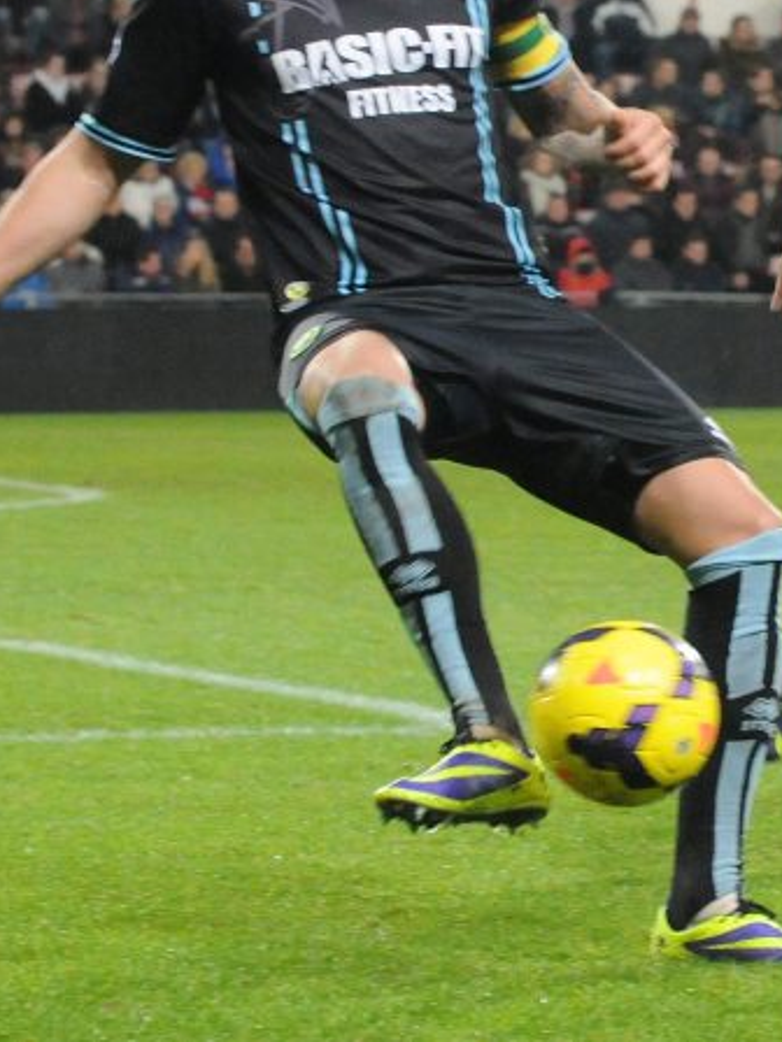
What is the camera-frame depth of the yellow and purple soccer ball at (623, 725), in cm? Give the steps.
Opposite edges: (528, 714), (721, 714)
Physical size parallel to the image plane ≈ 31.5 cm
Apparent size = 721 − 528 = 193 px
Focal length ≈ 3200 px
Distance = focal length × physical size ÷ apparent size = 3200 × 31.5 ÷ 193 = 522.3 cm
